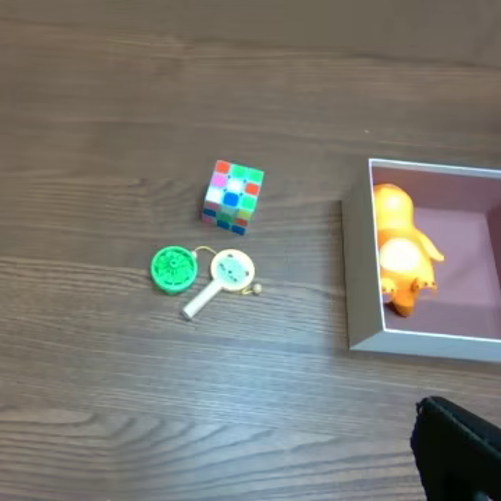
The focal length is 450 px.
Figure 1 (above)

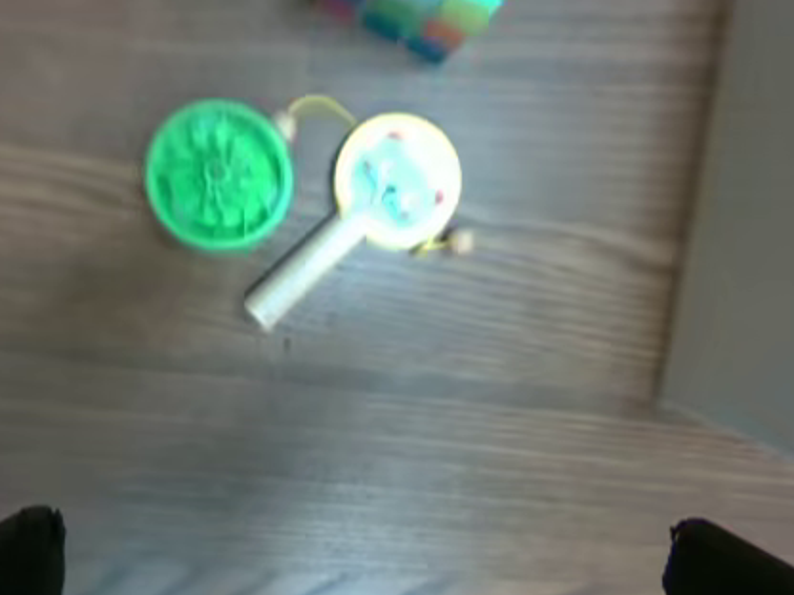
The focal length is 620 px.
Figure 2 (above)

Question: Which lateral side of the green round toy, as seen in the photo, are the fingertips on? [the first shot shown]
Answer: right

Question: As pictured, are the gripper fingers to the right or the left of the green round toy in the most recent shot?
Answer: right

